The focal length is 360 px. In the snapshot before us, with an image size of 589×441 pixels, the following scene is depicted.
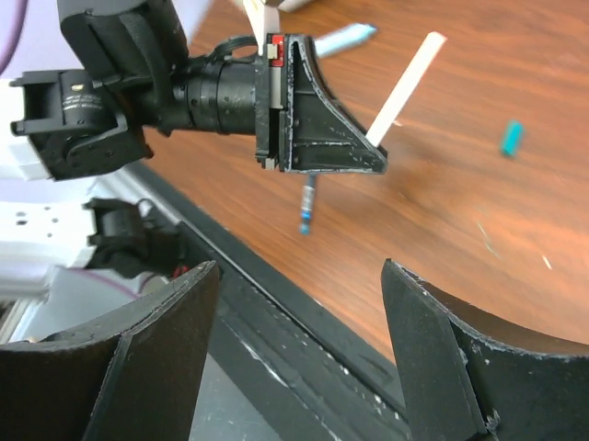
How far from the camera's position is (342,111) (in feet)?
0.925

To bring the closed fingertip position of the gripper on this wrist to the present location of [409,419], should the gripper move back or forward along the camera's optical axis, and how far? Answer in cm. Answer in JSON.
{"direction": "back", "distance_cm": 3.9}

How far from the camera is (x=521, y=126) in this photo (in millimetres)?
353

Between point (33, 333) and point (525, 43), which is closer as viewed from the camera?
point (525, 43)

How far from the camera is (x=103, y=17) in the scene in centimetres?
21.8

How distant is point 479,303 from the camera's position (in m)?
0.341

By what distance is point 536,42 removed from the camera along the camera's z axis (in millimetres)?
364

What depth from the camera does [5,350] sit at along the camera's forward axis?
4.4 centimetres

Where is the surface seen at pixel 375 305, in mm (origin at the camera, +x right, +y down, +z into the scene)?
(80, 85, 390)

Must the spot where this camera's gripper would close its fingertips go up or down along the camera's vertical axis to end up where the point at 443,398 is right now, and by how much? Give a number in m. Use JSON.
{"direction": "down", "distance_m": 0.023}

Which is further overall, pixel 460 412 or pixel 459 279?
pixel 459 279

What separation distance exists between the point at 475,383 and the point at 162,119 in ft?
0.937

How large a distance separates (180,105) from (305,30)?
325 millimetres

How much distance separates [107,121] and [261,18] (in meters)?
0.136

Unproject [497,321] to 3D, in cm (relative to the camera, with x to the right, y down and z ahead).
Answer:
(4.7, 2.3, 8.7)

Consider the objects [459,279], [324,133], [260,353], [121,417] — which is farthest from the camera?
[260,353]

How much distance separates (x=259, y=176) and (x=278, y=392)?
0.279 m

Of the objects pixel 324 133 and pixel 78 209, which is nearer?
pixel 324 133

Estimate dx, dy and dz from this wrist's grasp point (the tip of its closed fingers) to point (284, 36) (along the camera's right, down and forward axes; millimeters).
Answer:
(-10, -149, 98)

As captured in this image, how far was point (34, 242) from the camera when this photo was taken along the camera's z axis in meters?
0.380

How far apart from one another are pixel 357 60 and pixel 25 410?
494 millimetres

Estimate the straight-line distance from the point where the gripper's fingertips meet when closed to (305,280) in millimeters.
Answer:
293

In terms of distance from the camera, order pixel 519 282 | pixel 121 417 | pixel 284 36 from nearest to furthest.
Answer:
pixel 121 417 → pixel 284 36 → pixel 519 282

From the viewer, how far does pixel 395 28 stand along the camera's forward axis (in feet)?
1.472

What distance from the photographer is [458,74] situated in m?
0.396

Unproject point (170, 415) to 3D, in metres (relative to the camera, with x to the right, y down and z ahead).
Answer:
(-0.035, 0.051, 0.097)

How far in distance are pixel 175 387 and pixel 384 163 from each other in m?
0.237
